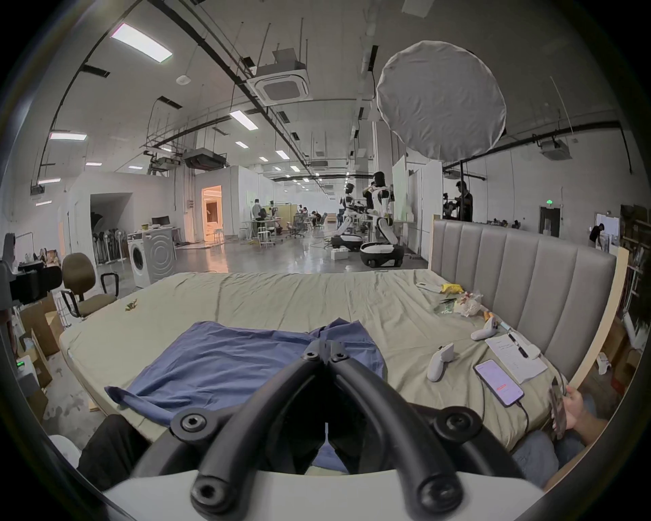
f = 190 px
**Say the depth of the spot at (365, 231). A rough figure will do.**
443 cm

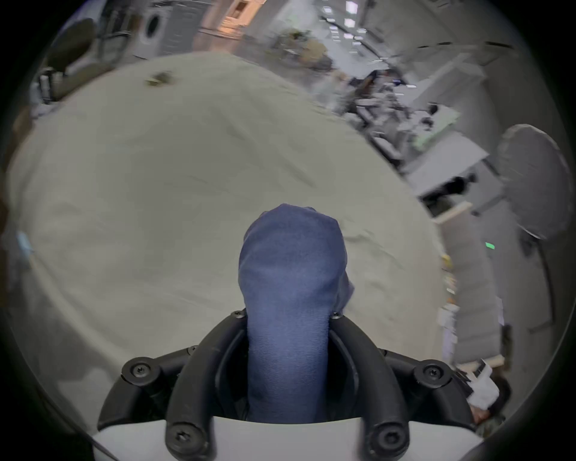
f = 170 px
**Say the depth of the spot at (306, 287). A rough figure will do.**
9 cm

